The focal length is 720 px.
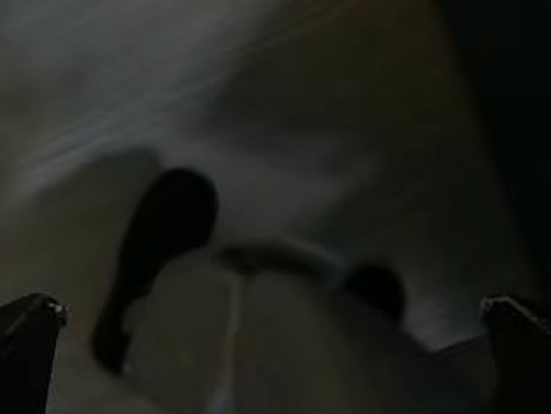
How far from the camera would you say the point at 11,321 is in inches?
3.64

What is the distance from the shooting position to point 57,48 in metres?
0.602

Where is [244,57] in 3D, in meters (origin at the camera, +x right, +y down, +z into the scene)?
(-0.029, -0.134, 0.650)

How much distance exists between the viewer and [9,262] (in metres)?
0.608

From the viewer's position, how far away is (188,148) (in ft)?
2.107

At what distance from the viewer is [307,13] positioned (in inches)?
25.98

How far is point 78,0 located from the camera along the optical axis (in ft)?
1.979

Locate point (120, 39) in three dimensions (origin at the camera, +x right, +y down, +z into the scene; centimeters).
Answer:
(-13.5, -14.4, 61.7)

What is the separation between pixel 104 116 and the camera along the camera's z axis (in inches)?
24.38

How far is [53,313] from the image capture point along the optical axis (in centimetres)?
10.5

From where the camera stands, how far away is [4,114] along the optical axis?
59.5 centimetres
